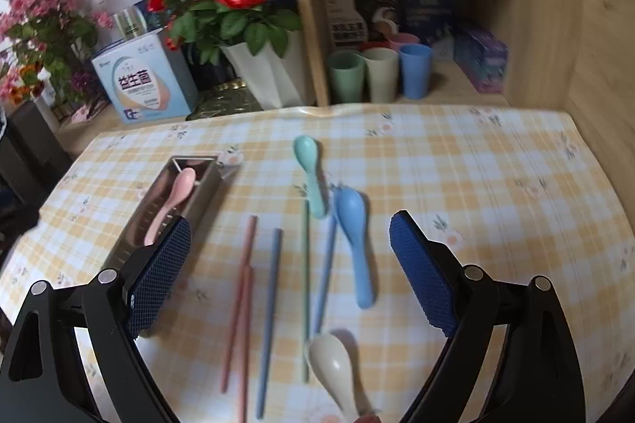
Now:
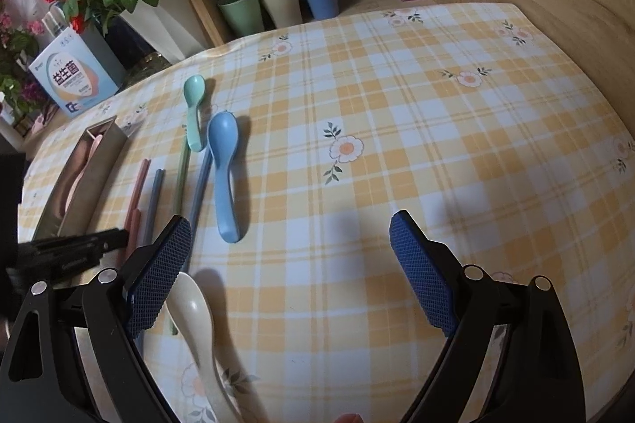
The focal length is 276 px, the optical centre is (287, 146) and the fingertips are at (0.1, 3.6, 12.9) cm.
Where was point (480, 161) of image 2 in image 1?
[535, 259]
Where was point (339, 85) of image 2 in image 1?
[442, 181]
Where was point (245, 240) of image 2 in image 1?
[376, 307]
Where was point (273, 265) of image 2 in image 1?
[400, 327]
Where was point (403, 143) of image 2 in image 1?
[489, 241]
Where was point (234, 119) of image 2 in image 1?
[360, 198]
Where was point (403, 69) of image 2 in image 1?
[489, 173]
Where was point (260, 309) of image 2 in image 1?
[388, 360]
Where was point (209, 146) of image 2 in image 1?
[337, 219]
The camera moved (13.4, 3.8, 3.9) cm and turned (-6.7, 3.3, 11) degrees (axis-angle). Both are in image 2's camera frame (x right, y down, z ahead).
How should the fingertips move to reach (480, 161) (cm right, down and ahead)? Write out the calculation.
Match in image 1: (535, 259)
Lens distortion: too large to triangulate
Estimated depth ≈ 18.7 cm
Right of the camera ≈ 16.0 cm
Down from the camera ≈ 1.2 cm
Offset = (right, down, depth) - fingertips = (16.0, 1.2, 18.7) - (0.1, 3.6, 12.9) = (15.9, -2.4, 5.8) cm
Would closing now pinch that exact spot? no
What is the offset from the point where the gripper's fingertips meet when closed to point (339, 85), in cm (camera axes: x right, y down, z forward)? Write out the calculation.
Match in image 1: (442, 181)
Lens distortion: too large to triangulate
Estimated depth ≈ 30.3 cm
Right of the camera ≈ 5.9 cm
Down from the camera ≈ -6.9 cm
Offset = (right, down, depth) - fingertips = (5.9, -6.9, 30.3) - (0.1, 3.6, 12.9) = (5.8, -10.5, 17.4) cm
Would closing now pinch that exact spot? no
